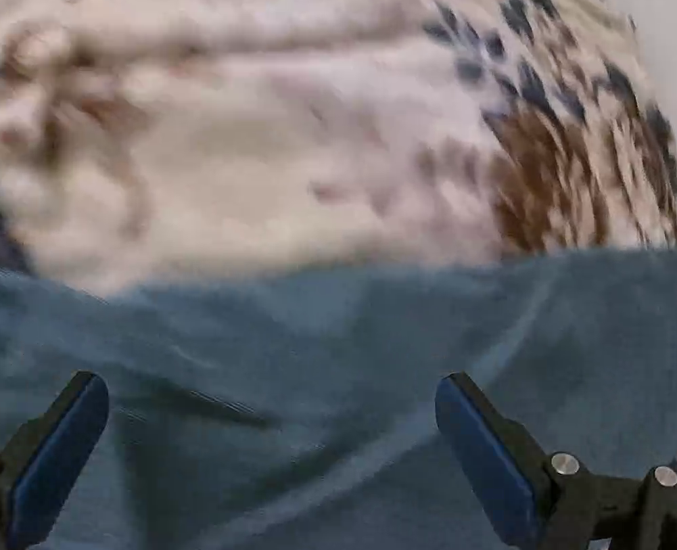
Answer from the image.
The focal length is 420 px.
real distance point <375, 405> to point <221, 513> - 76 mm
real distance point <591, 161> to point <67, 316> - 335 mm
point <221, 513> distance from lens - 139 mm
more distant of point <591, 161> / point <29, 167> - Point <591, 161>
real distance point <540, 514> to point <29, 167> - 213 mm
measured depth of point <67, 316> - 132 mm
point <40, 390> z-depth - 123 mm
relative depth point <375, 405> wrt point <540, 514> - 99 mm
